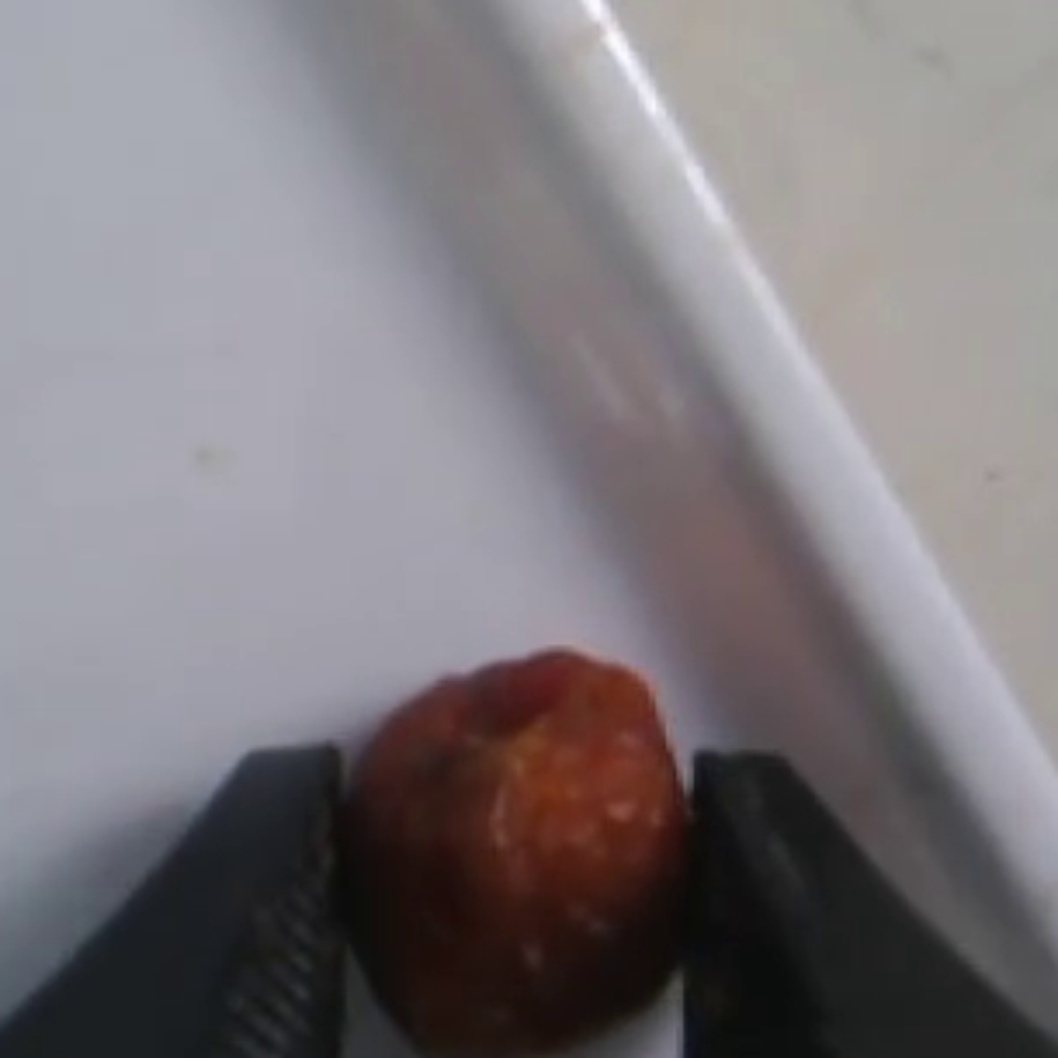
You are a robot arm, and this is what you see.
<question>To pick up the reddish-brown date located at x=522, y=868, how wide is it across? A rough figure will do.</question>
<answer>~22 millimeters</answer>
<question>depth from camera for the reddish-brown date located at x=522, y=868
A rough figure will do.</question>
<answer>~102 millimeters</answer>
